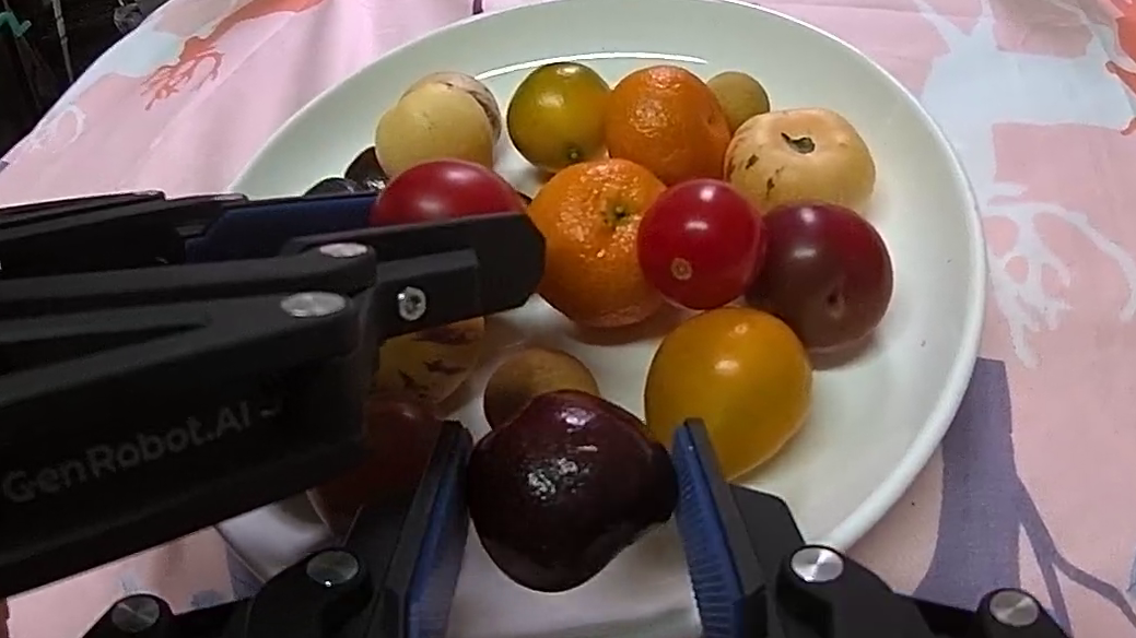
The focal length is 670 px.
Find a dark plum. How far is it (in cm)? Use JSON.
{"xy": [569, 486], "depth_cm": 10.3}
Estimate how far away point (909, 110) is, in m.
0.20
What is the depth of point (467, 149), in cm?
20.1
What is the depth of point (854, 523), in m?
0.12
